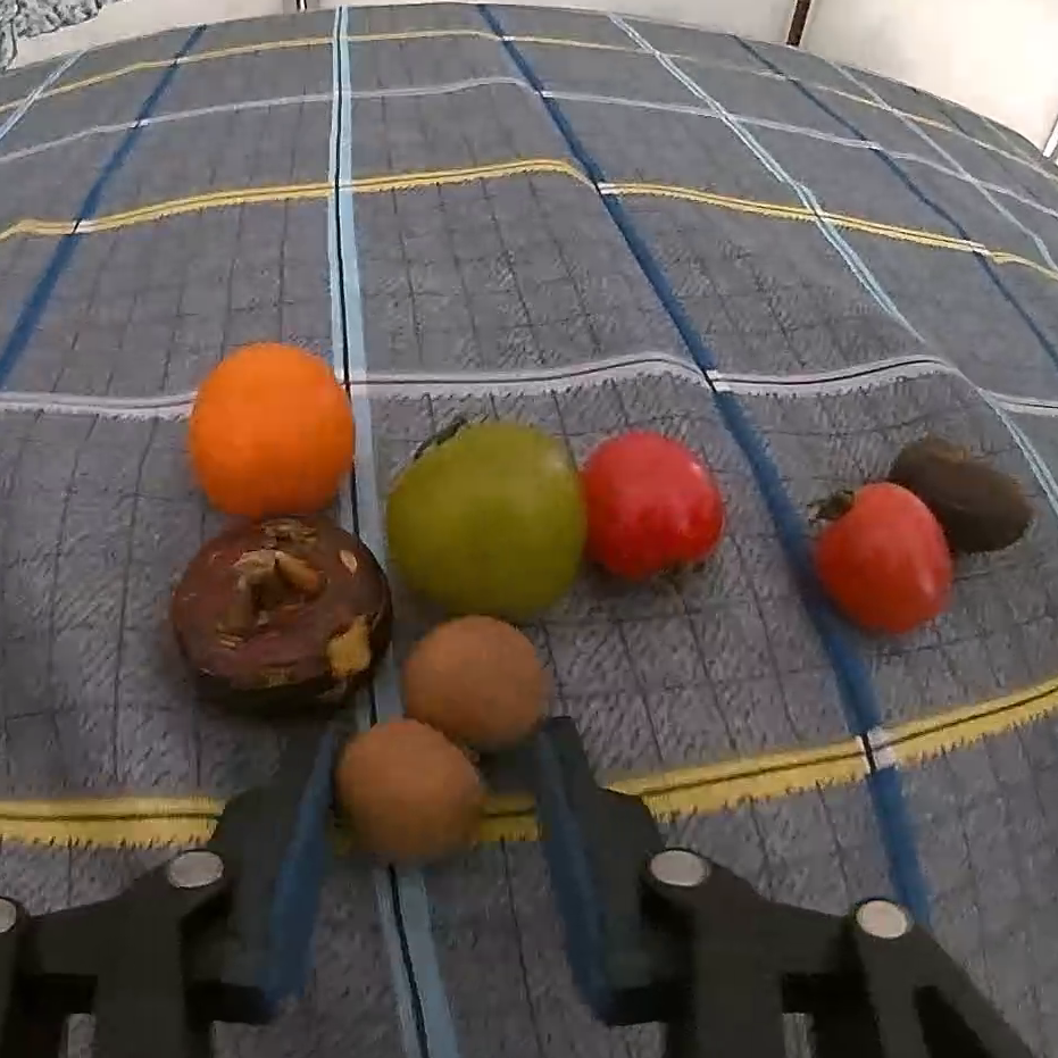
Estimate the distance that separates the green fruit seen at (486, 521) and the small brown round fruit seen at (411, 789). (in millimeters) About 48 mm
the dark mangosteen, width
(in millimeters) About 40 mm
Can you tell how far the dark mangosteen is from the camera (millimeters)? About 118 mm
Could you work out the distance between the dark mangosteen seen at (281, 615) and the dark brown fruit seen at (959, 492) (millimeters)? About 159 mm
